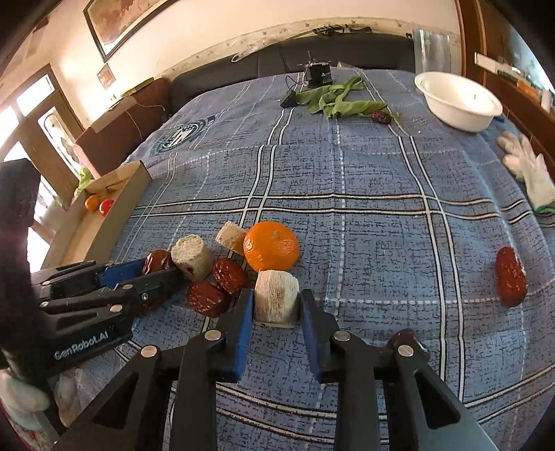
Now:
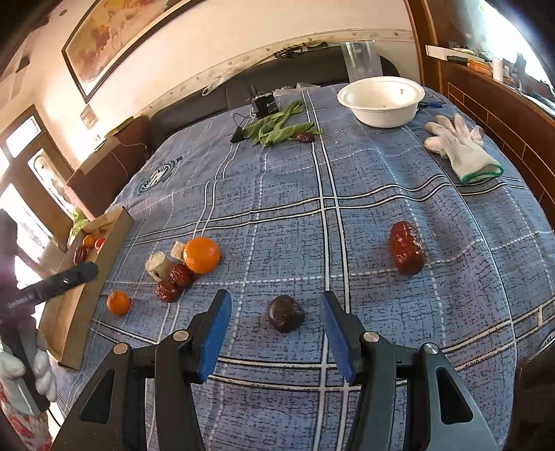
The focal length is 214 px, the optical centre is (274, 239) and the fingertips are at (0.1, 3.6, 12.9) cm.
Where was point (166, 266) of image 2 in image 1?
[205, 258]
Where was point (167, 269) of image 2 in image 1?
[207, 263]
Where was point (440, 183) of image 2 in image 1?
[525, 210]
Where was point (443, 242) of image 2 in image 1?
[527, 274]
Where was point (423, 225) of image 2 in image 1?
[515, 252]
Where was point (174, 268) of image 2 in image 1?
[223, 265]
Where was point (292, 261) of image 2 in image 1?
[401, 275]
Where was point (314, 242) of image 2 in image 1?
[424, 254]
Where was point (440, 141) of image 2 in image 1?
[519, 162]
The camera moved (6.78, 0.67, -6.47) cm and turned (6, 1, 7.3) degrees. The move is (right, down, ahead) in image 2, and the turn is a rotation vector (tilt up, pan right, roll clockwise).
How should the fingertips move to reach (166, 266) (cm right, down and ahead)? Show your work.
Match in image 1: (205, 258)
Lens distortion: too large to triangulate
Estimated depth ≈ 21.1 cm
Right of the camera ≈ -11.7 cm
Down from the camera ≈ 2.9 cm
From the fingertips = (right, down, depth) - fingertips = (-11.7, 2.9, 21.1) - (0.1, 3.6, 12.9) = (-11.8, -0.7, 8.2) cm
Is that point where the fingertips would close? no
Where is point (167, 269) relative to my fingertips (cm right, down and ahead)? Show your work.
Match in image 1: (207, 263)
Lens distortion: too large to triangulate
Estimated depth ≈ 21.2 cm
Right of the camera ≈ -11.7 cm
Down from the camera ≈ 3.2 cm
From the fingertips = (right, down, depth) - fingertips = (-11.7, 3.2, 21.2) - (0.1, 3.6, 12.9) = (-11.8, -0.4, 8.3) cm
Is that point where the fingertips would close? no
